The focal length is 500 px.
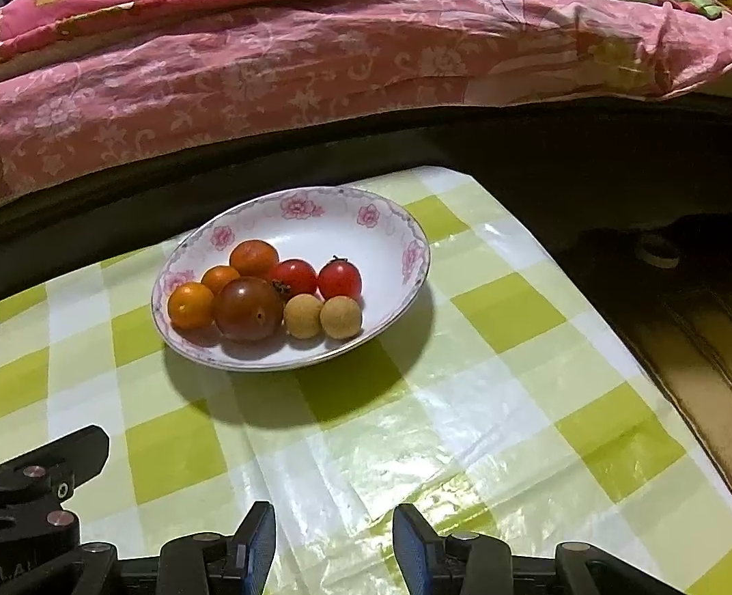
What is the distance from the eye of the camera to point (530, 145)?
468mm

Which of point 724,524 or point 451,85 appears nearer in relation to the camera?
point 724,524

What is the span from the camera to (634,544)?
0.627 ft

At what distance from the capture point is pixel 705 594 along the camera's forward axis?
0.164m

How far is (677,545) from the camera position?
18.5 centimetres

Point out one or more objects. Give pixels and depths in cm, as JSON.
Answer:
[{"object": "dark tomato", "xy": [248, 309], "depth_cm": 28.7}, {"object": "white floral bowl", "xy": [328, 229], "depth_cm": 38.1}]

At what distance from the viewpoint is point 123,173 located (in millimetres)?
390

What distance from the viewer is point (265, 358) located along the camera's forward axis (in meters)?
0.296

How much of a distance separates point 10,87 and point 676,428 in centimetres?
55.4

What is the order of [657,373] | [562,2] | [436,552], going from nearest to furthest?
[436,552], [562,2], [657,373]

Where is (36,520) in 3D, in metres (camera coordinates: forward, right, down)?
(0.097, -0.082, 0.052)

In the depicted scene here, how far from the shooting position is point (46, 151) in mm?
354

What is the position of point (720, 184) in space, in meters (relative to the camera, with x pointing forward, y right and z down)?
(0.563, 0.483, -0.180)

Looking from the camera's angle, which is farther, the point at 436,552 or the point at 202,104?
the point at 202,104

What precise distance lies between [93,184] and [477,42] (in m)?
0.353

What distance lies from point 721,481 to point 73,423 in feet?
1.260

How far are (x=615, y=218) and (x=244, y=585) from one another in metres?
0.591

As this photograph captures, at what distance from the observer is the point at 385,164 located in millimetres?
441
